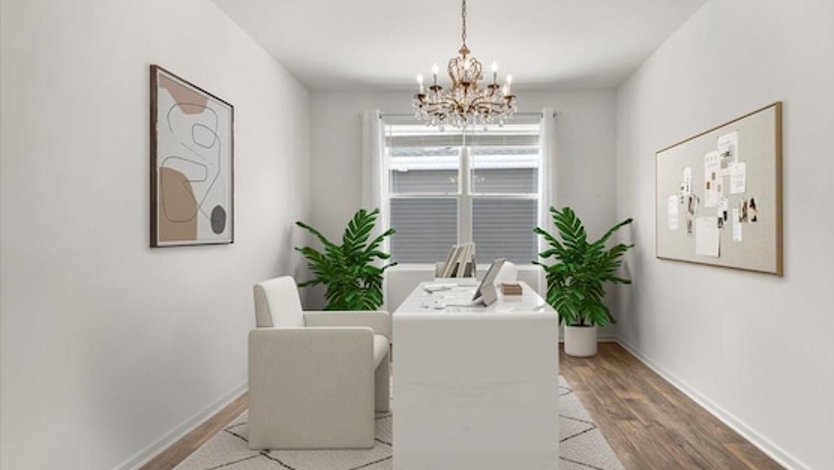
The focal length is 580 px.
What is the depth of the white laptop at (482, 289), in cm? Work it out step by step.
Edges: (449, 305), (506, 260)
Physical span ≈ 33.4 cm
Apparent span = √((506 - 449)² + (305 - 260)²) = 73 px
Depth = focal length × physical span / apparent span = 580 × 33.4 / 73 = 265.4 cm
